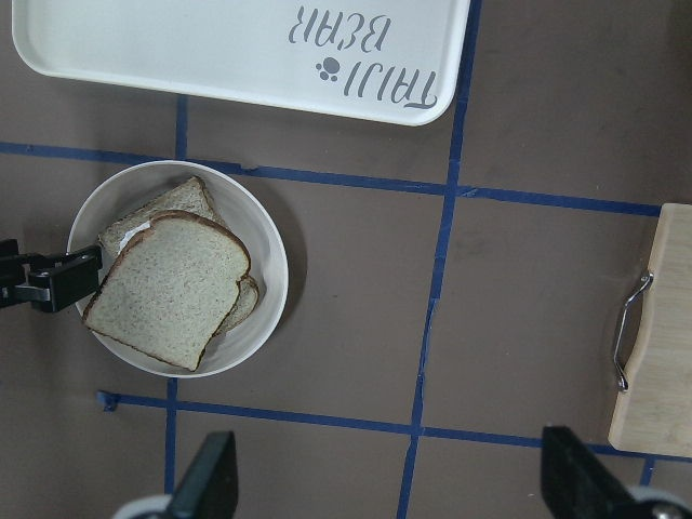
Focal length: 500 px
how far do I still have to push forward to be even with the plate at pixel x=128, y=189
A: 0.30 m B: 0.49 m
A
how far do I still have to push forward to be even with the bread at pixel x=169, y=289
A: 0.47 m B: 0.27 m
B
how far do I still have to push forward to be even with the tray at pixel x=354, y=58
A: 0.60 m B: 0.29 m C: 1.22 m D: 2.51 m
B
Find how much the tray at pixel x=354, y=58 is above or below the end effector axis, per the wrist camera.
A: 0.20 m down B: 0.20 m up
B
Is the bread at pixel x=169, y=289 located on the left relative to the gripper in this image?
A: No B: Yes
B
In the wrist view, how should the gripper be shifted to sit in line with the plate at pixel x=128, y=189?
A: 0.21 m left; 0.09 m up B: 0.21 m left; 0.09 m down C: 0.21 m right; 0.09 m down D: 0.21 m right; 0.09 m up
A
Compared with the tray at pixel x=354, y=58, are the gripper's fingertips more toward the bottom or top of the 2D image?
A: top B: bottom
B
